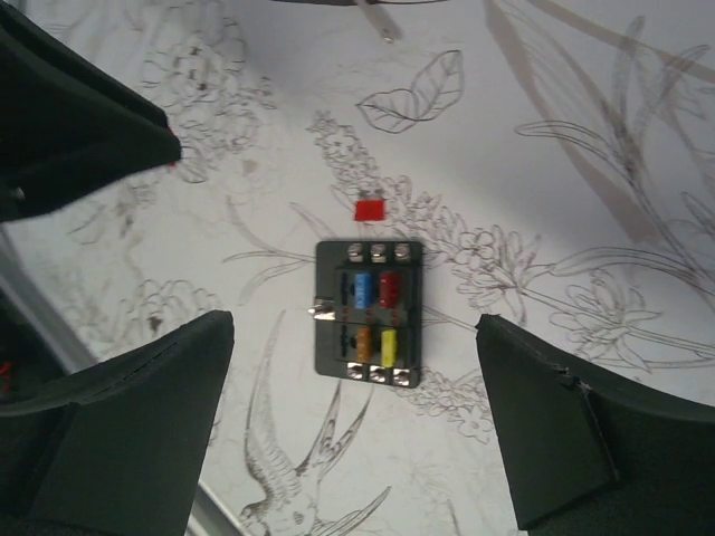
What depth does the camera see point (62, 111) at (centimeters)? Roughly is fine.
17 cm.
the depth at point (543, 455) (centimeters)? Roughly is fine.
10 cm.
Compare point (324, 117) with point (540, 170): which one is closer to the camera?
Point (540, 170).
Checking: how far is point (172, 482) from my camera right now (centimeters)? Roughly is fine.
10 cm.
